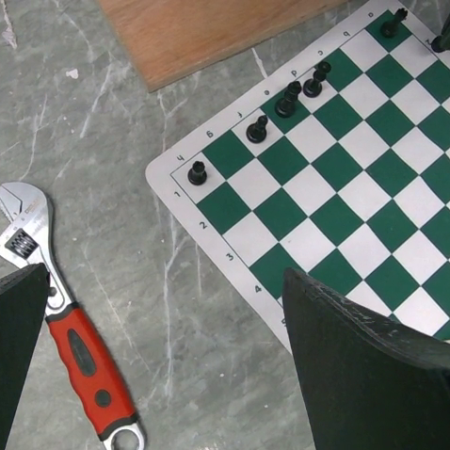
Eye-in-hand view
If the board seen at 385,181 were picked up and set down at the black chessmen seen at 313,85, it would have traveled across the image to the left.
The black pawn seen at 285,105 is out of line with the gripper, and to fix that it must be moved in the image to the left.
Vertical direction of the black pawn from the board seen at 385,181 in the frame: up
